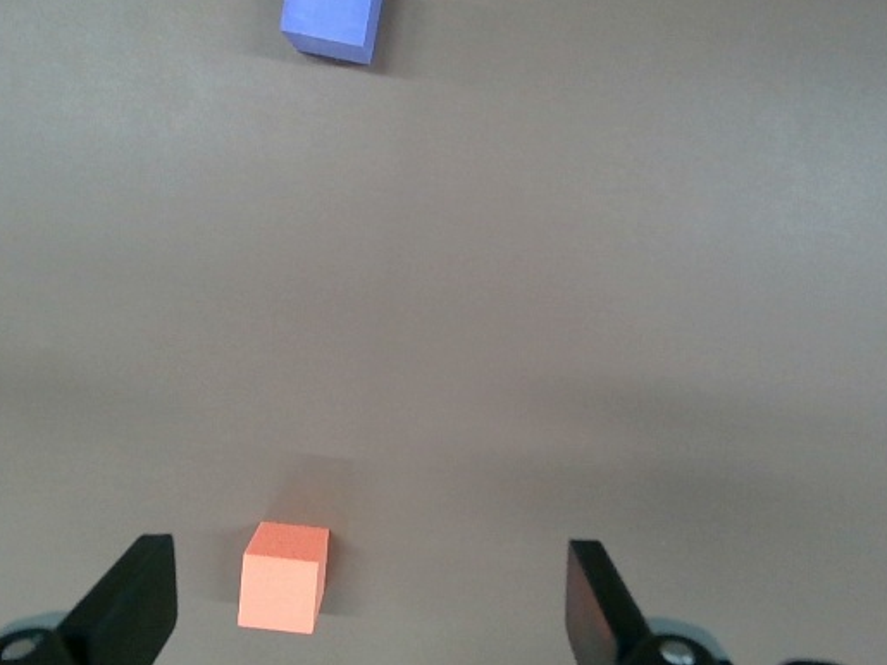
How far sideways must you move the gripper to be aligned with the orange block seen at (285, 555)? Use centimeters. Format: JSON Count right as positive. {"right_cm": -9.5}
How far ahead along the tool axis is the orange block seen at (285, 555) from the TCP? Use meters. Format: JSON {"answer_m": 0.351}
